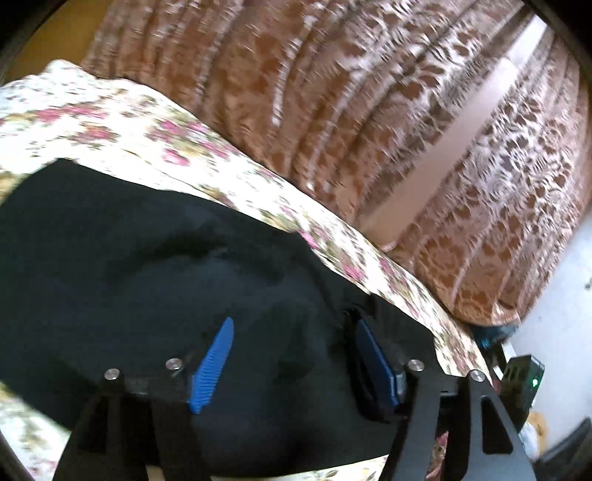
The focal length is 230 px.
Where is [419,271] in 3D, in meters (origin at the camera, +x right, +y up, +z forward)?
(0.480, -0.052, 0.776)

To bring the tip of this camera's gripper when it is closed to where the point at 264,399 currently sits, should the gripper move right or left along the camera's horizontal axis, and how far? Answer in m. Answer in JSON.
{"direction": "left", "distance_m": 0.021}

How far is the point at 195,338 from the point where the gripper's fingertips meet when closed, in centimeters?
6.8

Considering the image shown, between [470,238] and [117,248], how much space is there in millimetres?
857

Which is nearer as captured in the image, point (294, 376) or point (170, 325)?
point (170, 325)

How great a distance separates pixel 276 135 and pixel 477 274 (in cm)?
79.6

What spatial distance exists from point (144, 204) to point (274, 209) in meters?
0.23

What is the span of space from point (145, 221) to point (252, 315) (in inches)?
4.69

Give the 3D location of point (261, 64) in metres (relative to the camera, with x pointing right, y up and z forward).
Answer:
(-0.071, 0.423, 0.360)

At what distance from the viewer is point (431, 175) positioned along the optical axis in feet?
1.57

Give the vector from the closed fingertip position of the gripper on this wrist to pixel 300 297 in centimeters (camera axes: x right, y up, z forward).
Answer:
(0.7, -0.4, 9.2)

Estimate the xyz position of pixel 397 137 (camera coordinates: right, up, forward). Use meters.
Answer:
(0.245, 0.283, 0.442)

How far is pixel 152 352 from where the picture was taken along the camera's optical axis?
0.11 m

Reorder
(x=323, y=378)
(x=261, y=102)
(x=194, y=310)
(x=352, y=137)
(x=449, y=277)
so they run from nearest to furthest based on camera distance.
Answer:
(x=194, y=310)
(x=323, y=378)
(x=261, y=102)
(x=352, y=137)
(x=449, y=277)

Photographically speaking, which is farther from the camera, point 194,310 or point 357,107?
point 357,107

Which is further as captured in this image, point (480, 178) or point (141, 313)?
point (480, 178)

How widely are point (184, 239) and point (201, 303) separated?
0.06m

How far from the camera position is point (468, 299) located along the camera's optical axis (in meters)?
0.66

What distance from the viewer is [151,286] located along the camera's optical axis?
13.6cm

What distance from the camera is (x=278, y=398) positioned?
5.65 inches

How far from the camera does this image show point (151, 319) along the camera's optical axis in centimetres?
12.3

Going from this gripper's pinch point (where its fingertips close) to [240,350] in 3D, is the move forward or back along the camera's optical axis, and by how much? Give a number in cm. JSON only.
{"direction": "forward", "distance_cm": 2.4}

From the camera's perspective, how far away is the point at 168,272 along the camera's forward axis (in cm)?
15.1

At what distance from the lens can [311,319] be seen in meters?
0.21

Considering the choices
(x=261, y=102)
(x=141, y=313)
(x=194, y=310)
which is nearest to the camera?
(x=141, y=313)

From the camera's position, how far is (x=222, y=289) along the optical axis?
17.4 cm

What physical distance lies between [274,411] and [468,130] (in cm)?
68.7
